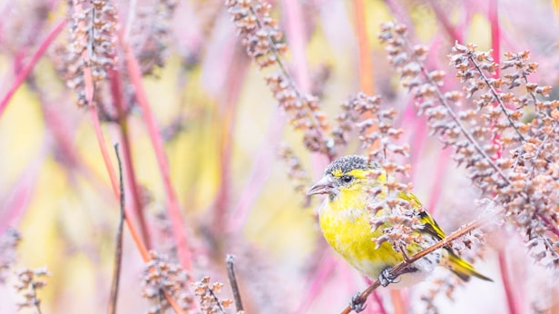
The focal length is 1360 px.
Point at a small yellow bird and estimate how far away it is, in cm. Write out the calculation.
Location: (362, 235)
Endpoints: (318, 181), (491, 280)
Size in the image = √((491 − 318)² + (280 − 181)²) = 199 px
Physical size ≈ 11.6 cm
Depth = focal length × physical size / size in the image = 1360 × 11.6 / 199 = 79.3 cm
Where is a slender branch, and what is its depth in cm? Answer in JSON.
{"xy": [112, 296], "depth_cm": 62.4}
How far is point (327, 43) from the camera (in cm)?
103.1
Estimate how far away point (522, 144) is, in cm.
55.3
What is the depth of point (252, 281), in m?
0.841
